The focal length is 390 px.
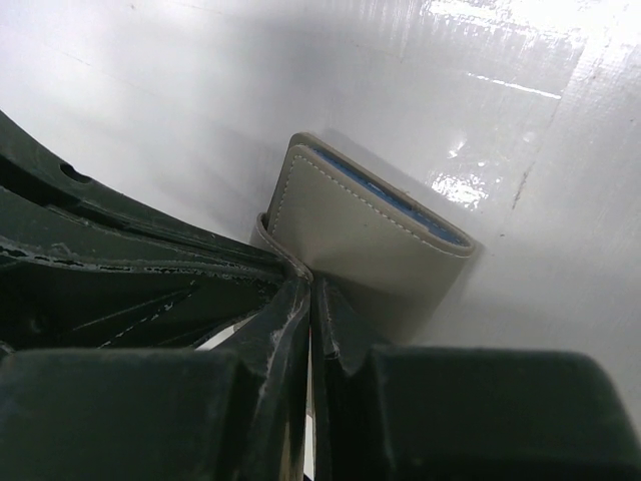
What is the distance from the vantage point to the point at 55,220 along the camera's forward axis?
10.0cm

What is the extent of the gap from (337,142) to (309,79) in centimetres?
2.6

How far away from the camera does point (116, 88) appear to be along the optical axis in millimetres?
231

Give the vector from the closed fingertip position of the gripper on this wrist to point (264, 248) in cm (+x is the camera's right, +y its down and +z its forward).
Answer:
(-2.2, -1.6, 1.2)

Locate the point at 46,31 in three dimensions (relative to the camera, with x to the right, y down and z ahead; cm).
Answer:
(-20.1, -15.1, 27.0)

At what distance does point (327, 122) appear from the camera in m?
0.15

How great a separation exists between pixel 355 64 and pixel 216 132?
0.08 meters

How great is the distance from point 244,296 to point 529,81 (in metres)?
0.11

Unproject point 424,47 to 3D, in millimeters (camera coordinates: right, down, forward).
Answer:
(31, -60, 117)

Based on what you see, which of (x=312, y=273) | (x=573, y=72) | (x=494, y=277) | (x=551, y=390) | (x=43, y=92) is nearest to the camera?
(x=551, y=390)

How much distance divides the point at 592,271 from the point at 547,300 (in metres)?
0.01

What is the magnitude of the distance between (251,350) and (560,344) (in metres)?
0.10

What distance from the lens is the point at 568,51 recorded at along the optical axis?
97 millimetres

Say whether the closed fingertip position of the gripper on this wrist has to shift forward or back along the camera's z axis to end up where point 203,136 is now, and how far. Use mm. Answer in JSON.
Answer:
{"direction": "forward", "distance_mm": 43}

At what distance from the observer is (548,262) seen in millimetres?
113

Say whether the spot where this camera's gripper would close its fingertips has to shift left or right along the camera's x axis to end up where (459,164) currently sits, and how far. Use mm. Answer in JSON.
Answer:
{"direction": "right", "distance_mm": 45}

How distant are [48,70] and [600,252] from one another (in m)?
0.36

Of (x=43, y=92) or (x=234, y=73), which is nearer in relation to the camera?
(x=234, y=73)

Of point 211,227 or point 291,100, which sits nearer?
point 291,100

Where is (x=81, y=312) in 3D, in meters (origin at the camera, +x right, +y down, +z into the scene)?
(-0.074, 0.022, 0.114)

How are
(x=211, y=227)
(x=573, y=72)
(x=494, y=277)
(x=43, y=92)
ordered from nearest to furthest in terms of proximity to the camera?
(x=573, y=72) < (x=494, y=277) < (x=211, y=227) < (x=43, y=92)

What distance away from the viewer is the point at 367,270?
0.13 metres

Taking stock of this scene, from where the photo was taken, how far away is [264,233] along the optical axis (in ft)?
0.53

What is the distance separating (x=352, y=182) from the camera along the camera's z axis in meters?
0.13

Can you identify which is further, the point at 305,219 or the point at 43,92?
the point at 43,92

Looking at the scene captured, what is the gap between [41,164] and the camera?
0.11 m

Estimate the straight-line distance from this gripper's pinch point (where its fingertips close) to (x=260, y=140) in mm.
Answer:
71
